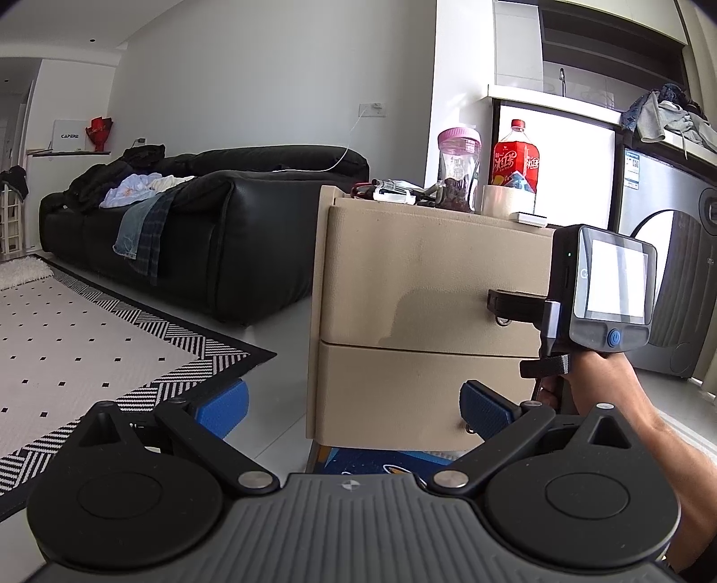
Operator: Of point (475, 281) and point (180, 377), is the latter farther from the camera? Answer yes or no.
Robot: yes
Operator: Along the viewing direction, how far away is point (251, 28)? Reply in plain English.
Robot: The z-distance from the camera to point (251, 28) is 187.3 cm.
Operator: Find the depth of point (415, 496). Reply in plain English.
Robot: Looking through the camera, point (415, 496) is about 5.6 cm away.
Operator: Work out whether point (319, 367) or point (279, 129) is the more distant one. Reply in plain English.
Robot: Between point (279, 129) and point (319, 367), the one that lies farther from the camera is point (279, 129).
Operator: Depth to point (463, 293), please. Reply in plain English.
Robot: Looking through the camera, point (463, 293) is about 36.8 cm away.
